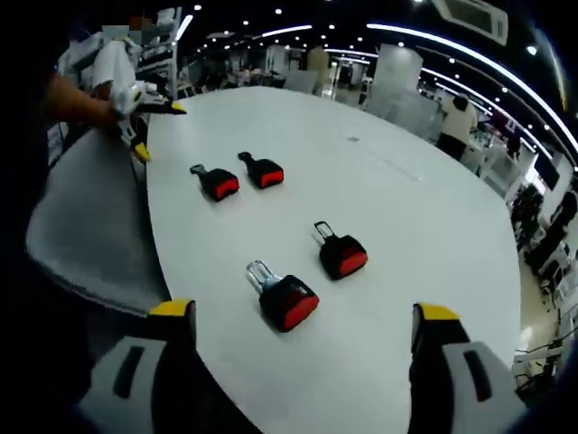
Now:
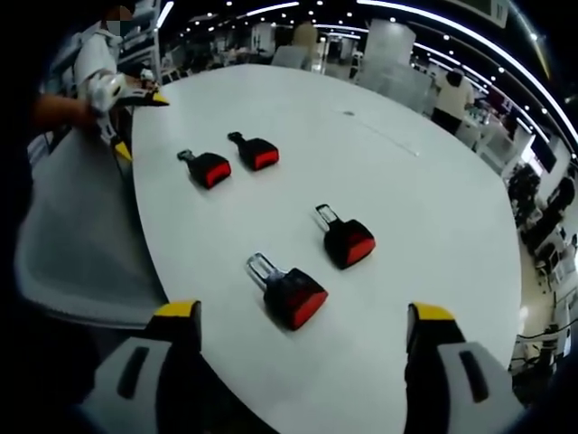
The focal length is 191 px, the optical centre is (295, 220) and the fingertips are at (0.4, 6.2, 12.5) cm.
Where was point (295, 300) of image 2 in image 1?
[287, 302]
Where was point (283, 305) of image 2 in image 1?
[276, 307]
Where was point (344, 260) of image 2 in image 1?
[337, 272]
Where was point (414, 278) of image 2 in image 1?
[410, 290]
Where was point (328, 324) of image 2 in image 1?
[321, 329]
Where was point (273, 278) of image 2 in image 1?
[269, 282]
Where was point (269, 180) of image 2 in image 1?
[274, 198]
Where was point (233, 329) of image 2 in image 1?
[229, 330]
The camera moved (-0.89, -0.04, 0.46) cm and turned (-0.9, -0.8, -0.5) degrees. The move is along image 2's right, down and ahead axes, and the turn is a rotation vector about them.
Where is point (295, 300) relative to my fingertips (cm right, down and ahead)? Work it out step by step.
In image 1: (287, 302)
Lens distortion: small
Corrected for the turn = (287, 302) rotated by (0.9, 0.8, 0.5) degrees = (289, 298)
Disparity in x = 289 - 295 = -6 px, too small to triangulate
Estimated depth ~ 16.1 cm
Right of the camera ~ 0.0 cm
Down from the camera ~ 7.1 cm
From the fingertips = (right, down, depth) - fingertips = (0.0, 7.1, 16.1) - (0.4, 6.2, 12.5) = (-0.4, 0.9, 3.6) cm
Between the fingers? no
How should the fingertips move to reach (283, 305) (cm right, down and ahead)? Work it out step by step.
In image 1: (276, 307)
Lens distortion: small
Corrected for the turn = (276, 307) rotated by (0.9, 0.8, 0.5) degrees = (278, 303)
Disparity in x = 278 - 283 = -5 px, too small to triangulate
Estimated depth ~ 16.1 cm
Right of the camera ~ -1.1 cm
Down from the camera ~ 7.6 cm
From the fingertips = (right, down, depth) - fingertips = (-1.1, 7.6, 16.1) - (0.4, 6.2, 12.5) = (-1.5, 1.4, 3.6) cm
Between the fingers? no
